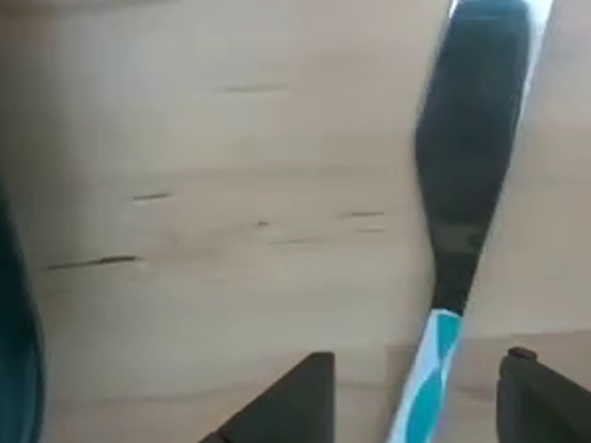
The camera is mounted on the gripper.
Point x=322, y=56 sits 12 cm from the camera.
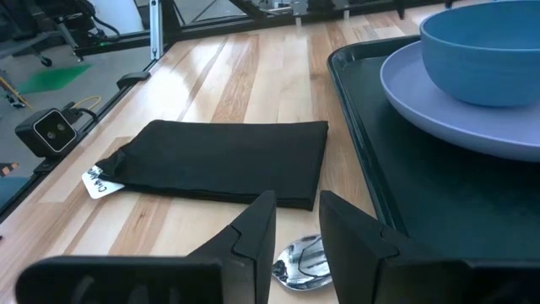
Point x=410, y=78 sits 34 cm from the camera.
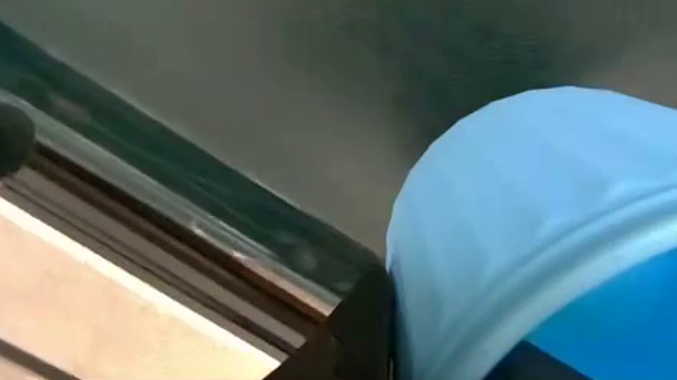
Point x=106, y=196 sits 18 cm from the camera.
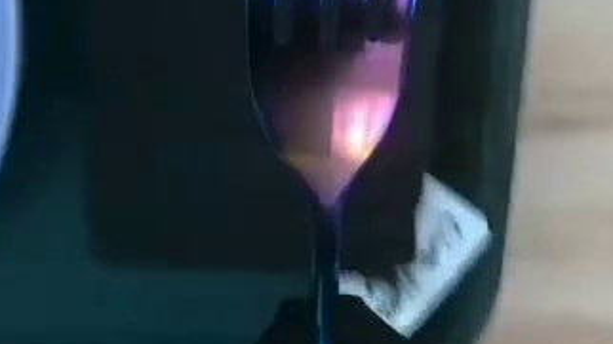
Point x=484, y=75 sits 20 cm from the camera.
